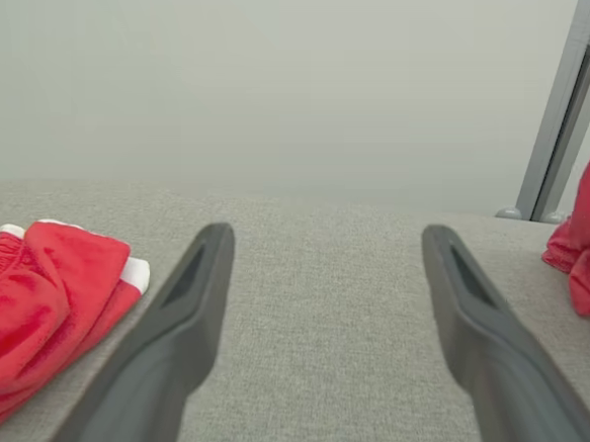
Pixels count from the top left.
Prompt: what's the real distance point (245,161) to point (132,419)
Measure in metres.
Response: Somewhere around 0.696 metres.

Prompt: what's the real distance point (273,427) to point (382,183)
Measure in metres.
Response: Somewhere around 0.548 metres.

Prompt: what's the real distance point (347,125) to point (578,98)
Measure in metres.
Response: Somewhere around 0.323 metres.

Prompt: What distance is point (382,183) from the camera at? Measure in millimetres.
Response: Close to 737 millimetres.

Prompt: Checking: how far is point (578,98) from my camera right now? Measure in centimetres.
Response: The depth is 65.1 centimetres.

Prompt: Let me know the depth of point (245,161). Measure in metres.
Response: About 0.753 metres from the camera.

